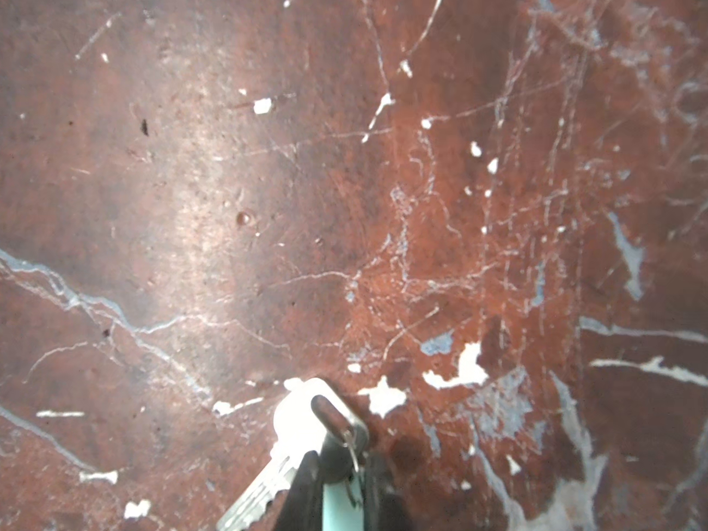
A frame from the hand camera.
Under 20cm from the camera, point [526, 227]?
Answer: Yes.
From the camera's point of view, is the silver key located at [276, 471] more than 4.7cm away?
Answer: Yes.
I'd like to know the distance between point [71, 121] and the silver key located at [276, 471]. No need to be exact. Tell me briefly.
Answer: Close to 11cm.
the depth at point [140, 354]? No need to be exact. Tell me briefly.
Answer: It's 11cm away.
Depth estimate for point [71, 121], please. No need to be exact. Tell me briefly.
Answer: Maybe 10cm.
